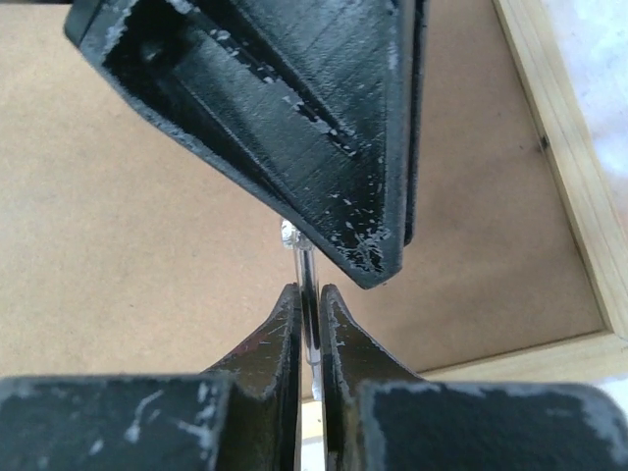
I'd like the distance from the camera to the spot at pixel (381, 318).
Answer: About 19 cm.
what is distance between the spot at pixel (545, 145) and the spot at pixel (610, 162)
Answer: Roughly 3 cm in a straight line.
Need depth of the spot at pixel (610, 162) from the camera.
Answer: Roughly 18 cm.
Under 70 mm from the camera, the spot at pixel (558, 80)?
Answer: nope
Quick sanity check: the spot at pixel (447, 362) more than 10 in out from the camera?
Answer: nope
